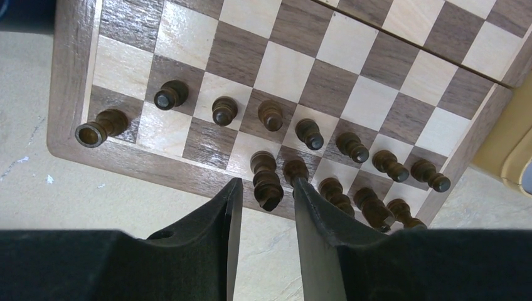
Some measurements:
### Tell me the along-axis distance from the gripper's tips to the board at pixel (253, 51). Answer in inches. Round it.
About 3 inches, forward only.

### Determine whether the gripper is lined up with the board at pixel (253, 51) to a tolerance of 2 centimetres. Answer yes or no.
No

